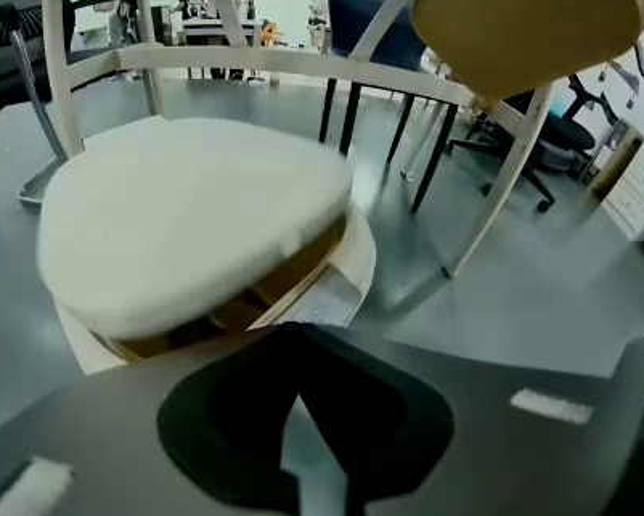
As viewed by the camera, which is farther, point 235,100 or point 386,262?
point 235,100

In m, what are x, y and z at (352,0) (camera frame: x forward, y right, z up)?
(0.535, 0.128, 0.837)

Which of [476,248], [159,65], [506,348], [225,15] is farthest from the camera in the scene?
[476,248]

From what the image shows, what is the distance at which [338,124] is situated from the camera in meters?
1.25

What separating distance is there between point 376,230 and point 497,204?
35.5 cm

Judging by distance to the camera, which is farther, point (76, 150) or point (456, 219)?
point (456, 219)

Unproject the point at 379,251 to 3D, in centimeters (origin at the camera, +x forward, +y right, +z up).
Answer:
(71.5, 17.0, 1.7)

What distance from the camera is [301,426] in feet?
1.37

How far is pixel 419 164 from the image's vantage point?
1102 millimetres

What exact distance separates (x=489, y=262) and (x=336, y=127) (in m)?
0.99

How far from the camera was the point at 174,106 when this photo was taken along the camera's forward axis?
115.8cm

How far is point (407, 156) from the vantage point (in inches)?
44.67

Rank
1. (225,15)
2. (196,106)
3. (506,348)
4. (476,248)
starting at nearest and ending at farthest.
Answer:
(225,15), (506,348), (476,248), (196,106)

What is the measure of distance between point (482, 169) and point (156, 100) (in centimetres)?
164.2

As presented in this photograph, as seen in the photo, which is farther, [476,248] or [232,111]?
[232,111]

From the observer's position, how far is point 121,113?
1031 millimetres

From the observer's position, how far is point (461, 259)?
2.100ft

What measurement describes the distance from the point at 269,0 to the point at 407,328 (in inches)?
262.98

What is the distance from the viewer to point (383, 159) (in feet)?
3.50

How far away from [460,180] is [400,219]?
52.3 cm

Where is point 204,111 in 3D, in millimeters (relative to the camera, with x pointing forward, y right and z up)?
(1144, -679, 835)

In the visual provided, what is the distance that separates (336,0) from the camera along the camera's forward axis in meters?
0.54

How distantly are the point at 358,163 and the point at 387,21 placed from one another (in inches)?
25.43
